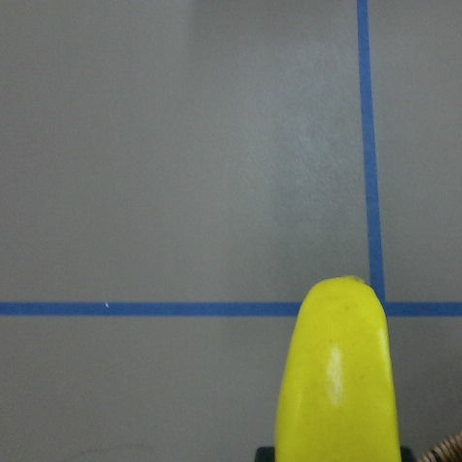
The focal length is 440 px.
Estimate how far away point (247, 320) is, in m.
0.324
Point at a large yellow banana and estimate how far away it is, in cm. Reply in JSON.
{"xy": [336, 409], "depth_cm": 13.8}
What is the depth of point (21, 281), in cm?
34.7
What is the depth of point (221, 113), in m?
0.391
